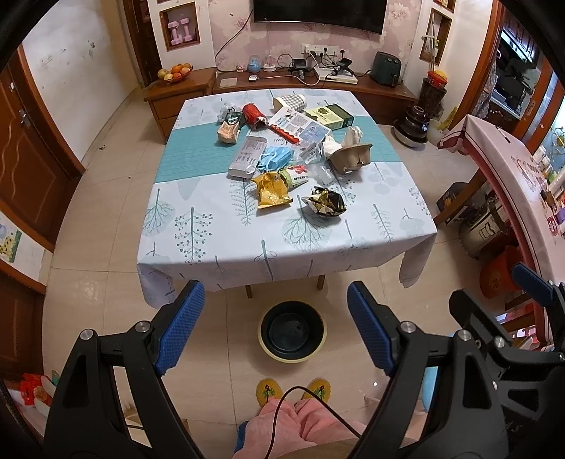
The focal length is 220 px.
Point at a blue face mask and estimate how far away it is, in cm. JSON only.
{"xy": [275, 158], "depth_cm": 48.4}
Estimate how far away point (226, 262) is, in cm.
38.1
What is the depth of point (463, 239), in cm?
110.1
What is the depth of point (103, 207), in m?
1.28
